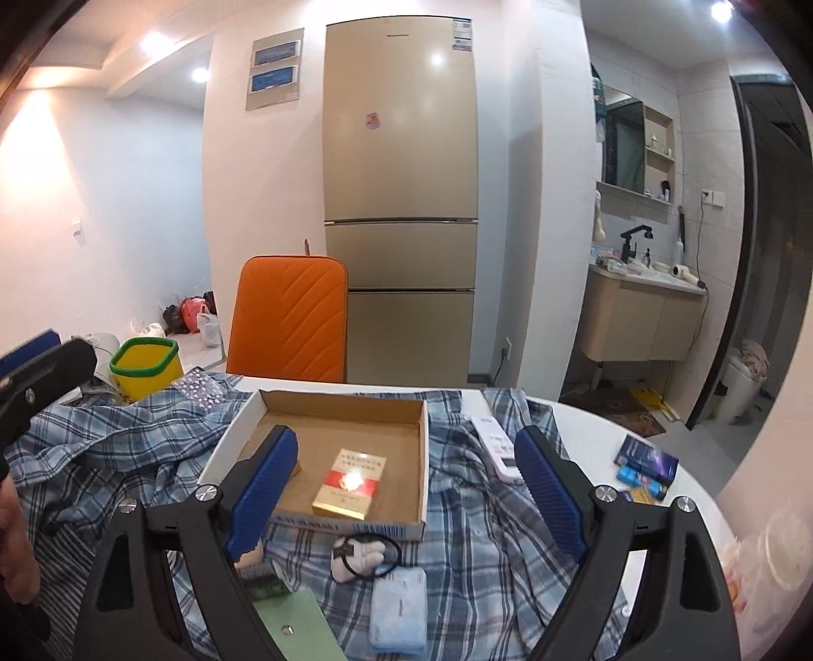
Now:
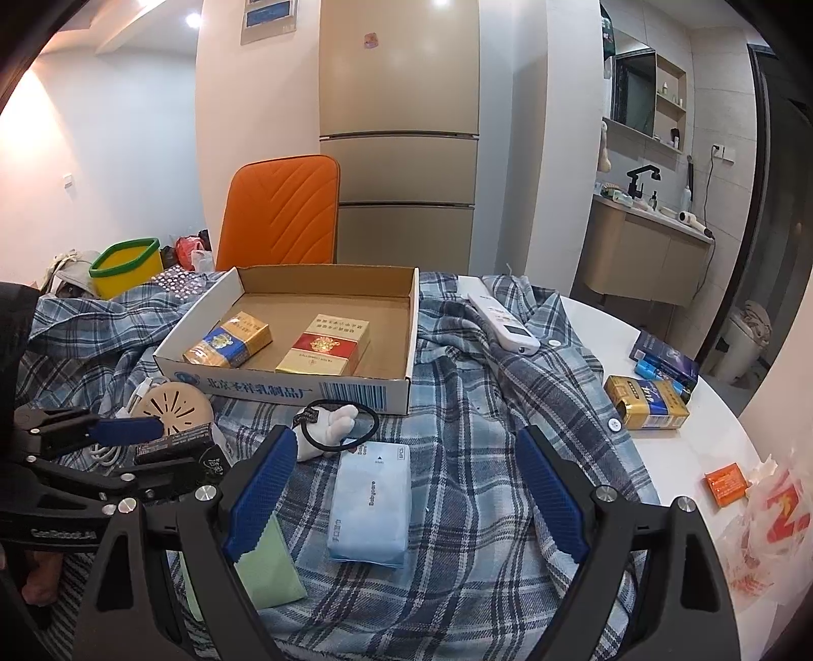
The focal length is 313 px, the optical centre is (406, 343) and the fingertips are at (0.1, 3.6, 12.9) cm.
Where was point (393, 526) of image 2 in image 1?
[416, 629]
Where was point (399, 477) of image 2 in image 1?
[419, 596]
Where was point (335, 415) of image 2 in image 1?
[367, 548]
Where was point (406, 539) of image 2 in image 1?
[425, 636]
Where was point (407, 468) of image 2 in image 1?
[425, 588]
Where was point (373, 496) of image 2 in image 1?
[401, 609]
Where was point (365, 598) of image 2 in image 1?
out of view
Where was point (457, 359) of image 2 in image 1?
[461, 487]
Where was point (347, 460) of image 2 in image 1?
[380, 584]
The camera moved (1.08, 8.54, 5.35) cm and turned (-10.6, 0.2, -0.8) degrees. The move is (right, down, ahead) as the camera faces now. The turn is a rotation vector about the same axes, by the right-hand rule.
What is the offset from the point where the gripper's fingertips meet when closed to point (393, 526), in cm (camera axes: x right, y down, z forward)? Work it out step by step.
In image 1: (416, 629)
Lens distortion: too large to triangulate
Depth by eye ~ 14.1 cm
Right of the camera ~ -0.7 cm
Down from the camera ~ 9.4 cm
From the fingertips = (right, down, depth) - fingertips = (-0.7, 9.4, 14.1) - (0.1, 3.6, 12.9) = (-0.8, 5.8, 1.2) cm
Between the fingers? no
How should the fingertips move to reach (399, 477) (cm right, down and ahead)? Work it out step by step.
In image 1: (419, 596)
Lens distortion: too large to triangulate
Depth by eye ~ 16.6 cm
Right of the camera ~ -0.4 cm
Down from the camera ~ 7.6 cm
From the fingertips = (right, down, depth) - fingertips = (-0.4, 7.6, 16.6) - (0.1, 3.6, 12.9) = (-0.5, 4.0, 3.7) cm
Between the fingers? no
